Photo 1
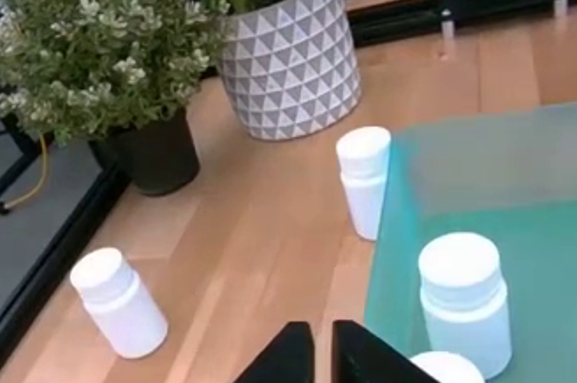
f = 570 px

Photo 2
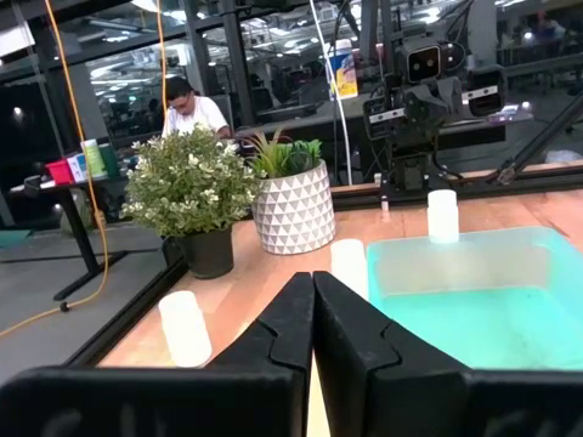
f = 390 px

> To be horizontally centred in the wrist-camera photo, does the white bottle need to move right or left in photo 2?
left
